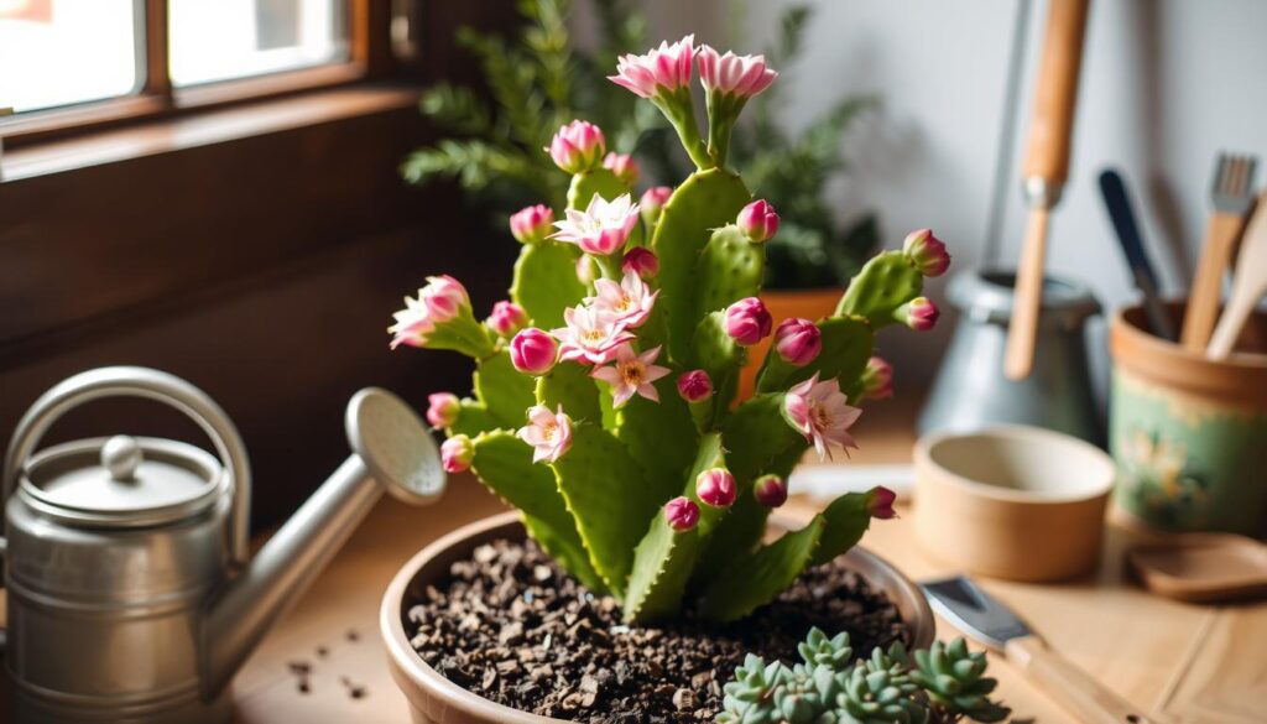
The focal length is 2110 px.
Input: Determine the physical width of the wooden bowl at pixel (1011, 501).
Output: About 11.1 cm
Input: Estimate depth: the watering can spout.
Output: About 103.9 cm
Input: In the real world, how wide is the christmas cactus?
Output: About 24.3 cm
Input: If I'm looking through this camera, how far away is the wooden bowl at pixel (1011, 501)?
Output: About 121.2 cm
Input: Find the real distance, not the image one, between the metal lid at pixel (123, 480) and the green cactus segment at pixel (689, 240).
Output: About 29.2 cm
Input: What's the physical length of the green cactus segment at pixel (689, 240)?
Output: About 8.5 cm
